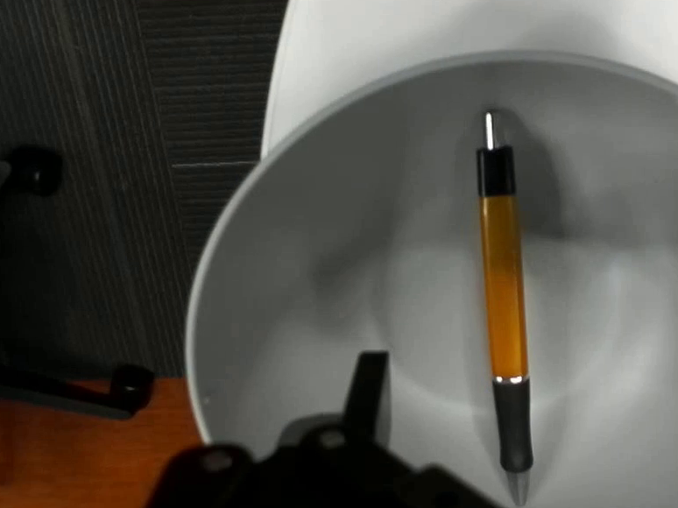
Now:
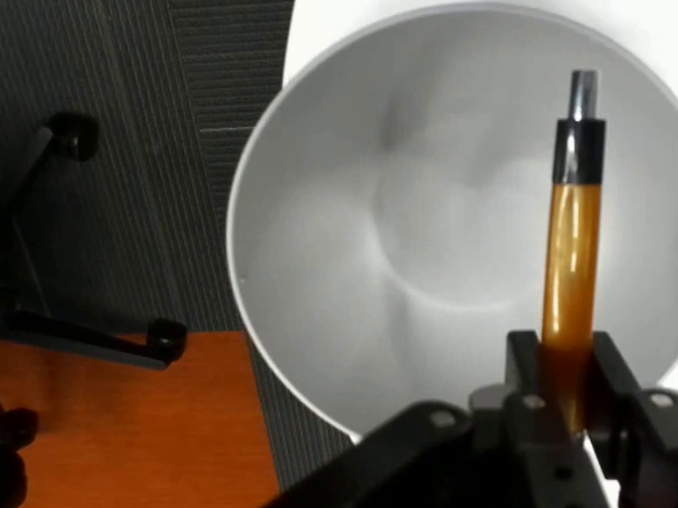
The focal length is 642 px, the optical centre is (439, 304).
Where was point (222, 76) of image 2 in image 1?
[197, 110]
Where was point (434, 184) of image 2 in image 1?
[451, 261]
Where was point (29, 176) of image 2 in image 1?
out of view
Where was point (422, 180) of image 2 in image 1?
[436, 257]
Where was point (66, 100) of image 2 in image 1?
[28, 132]
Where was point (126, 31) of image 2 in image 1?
[95, 61]
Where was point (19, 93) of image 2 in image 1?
out of view
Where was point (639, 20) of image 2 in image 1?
out of view
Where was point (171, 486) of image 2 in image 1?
out of view
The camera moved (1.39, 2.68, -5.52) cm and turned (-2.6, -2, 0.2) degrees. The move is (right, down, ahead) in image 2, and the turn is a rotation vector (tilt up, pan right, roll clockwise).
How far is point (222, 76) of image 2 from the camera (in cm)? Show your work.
In image 1: (197, 110)
Lens distortion: small
Corrected for the turn = (197, 110) rotated by (2.6, 2, -0.2) degrees = (218, 81)
Parallax in y = 81 - 76 = 5 px, too small to triangulate
Depth ≈ 97.3 cm
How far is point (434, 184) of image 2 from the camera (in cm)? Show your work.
In image 1: (451, 261)
Lens distortion: small
Corrected for the turn = (451, 261) rotated by (2.6, 2, -0.2) degrees = (473, 231)
Parallax in y = 231 - 184 = 47 px
Pixels from centre = 231 - 304 = -73 px
Depth = (focal length · move down - pixels from centre · move ahead) / parallax = (642 · 2.68 - (-73) · (-5.52)) / 47 = (1720.56 - 402.96) / 47 = 1317.6 / 47 = 28.0 cm
